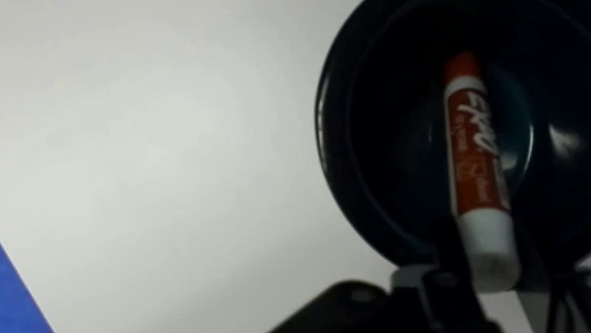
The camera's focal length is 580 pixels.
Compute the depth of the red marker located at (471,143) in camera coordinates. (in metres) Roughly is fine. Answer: It's roughly 0.16 m from the lens.
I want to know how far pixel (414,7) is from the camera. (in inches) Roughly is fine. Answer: Pixel (414,7) sits about 6 in away.
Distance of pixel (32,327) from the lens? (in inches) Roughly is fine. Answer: Roughly 11 in from the viewpoint.
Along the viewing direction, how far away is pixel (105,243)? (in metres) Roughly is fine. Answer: I'd estimate 0.27 m.
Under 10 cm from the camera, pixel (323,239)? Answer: no
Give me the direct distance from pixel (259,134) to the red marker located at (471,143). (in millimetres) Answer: My estimate is 123 mm.
